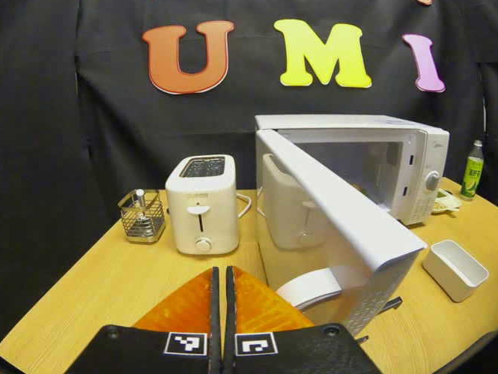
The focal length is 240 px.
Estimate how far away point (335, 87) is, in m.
0.725
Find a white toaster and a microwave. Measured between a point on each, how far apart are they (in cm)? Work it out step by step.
White toaster: at (202, 181), depth ≈ 38.5 cm
Microwave: at (348, 166), depth ≈ 54.4 cm
Offset in the image plane ≈ 34.2 cm
Depth offset = 54.4 - 38.5 = 15.9 cm
Distance = √(offset in the image plane² + depth offset²) = √(34.2² + 15.9²) = 37.7 cm
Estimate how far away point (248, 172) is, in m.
0.776
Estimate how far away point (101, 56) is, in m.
0.643
